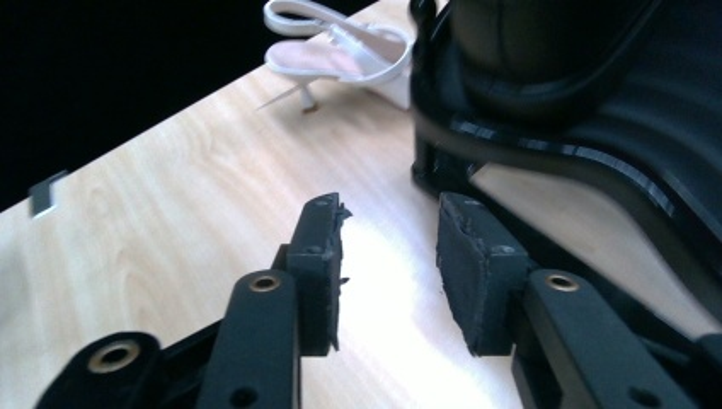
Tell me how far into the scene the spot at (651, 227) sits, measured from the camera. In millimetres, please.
159 millimetres
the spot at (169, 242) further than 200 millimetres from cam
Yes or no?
yes
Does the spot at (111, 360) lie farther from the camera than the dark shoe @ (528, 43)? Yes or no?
no
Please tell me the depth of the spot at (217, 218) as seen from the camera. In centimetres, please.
33.2 centimetres
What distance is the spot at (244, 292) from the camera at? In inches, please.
2.6 inches
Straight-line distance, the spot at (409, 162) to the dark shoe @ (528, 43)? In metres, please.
0.193 metres
